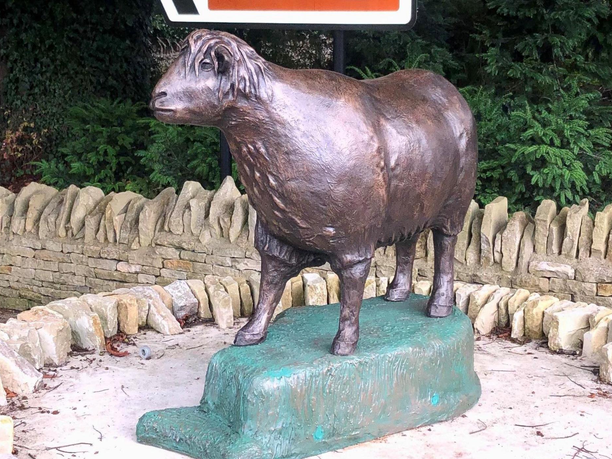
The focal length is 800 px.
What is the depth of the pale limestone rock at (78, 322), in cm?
439.8
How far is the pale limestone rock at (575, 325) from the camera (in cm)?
438.7
